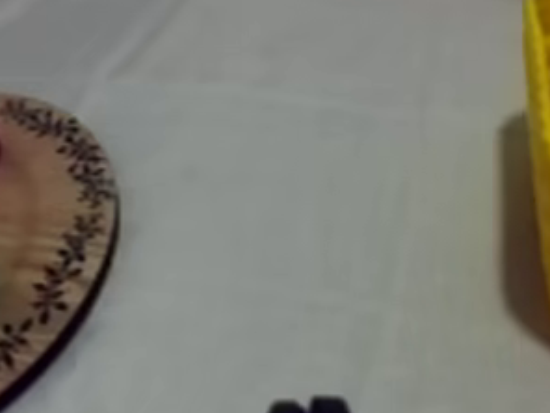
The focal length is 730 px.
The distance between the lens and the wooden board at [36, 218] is 38.9 cm.
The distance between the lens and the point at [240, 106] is 47.1 cm.
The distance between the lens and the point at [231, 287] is 35.4 cm.
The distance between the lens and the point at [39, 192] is 40.5 cm.
